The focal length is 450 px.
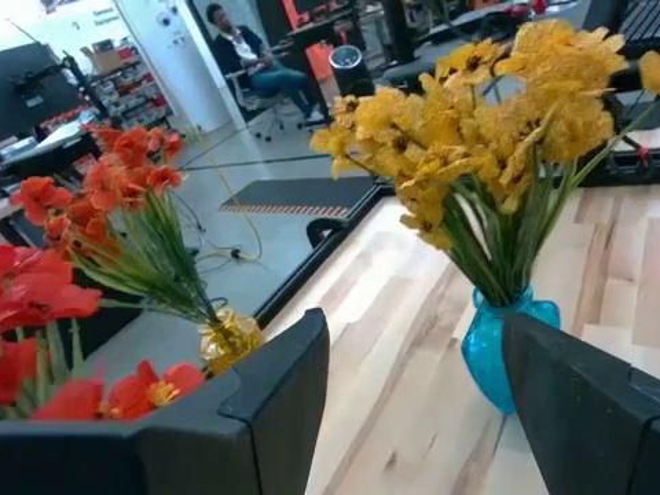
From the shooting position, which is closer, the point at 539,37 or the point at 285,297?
the point at 539,37

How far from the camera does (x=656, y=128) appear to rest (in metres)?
0.688

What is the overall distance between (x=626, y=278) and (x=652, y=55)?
36.0 centimetres

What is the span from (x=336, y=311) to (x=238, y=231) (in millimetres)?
2830

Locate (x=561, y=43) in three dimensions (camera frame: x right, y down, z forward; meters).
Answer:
(0.097, -0.086, 0.178)

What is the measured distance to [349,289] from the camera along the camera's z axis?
2.119 feet

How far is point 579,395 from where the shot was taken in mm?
69

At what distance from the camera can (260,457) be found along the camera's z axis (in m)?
0.064

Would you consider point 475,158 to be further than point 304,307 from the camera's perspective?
No

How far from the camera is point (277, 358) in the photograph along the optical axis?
8.0cm

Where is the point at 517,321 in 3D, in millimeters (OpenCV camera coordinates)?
(42, 16, 95)

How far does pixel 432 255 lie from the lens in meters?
0.638

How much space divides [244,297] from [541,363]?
252.2 centimetres

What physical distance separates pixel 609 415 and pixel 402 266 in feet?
1.935

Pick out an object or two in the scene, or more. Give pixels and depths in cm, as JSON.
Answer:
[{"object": "blue vase", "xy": [487, 351], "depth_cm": 34.0}]

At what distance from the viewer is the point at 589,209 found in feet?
1.914

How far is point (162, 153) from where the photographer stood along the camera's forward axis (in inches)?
20.40

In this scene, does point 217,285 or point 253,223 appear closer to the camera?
point 217,285
